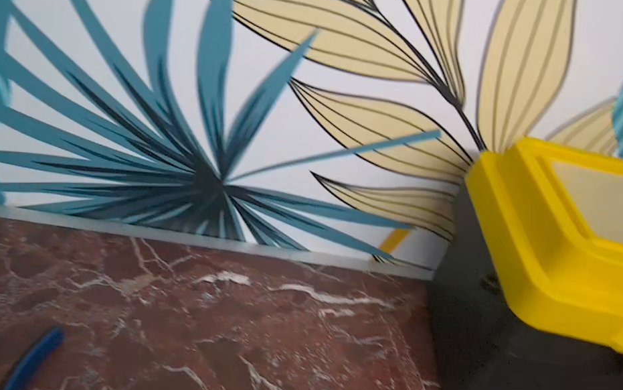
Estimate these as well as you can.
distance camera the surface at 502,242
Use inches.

13.1 inches

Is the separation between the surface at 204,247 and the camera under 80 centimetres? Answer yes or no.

Yes

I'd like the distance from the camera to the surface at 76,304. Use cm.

37.2 centimetres

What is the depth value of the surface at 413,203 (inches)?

20.0 inches

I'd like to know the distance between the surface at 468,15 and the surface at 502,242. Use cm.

18.9 centimetres

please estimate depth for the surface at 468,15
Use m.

0.417 metres

